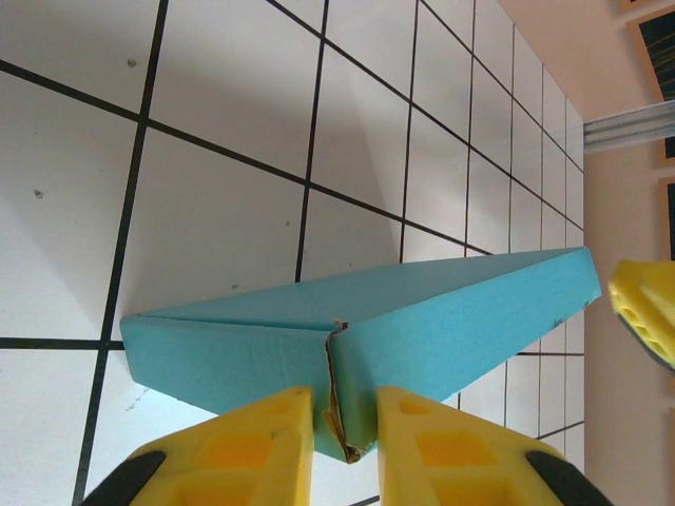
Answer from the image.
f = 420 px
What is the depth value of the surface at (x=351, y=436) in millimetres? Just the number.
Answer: 89
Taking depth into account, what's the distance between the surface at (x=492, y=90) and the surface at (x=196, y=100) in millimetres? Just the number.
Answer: 360
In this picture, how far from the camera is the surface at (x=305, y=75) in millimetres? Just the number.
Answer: 260
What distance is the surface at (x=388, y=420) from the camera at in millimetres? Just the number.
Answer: 74
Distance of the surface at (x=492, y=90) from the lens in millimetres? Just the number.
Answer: 454
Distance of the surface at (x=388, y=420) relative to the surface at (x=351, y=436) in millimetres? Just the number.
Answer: 19
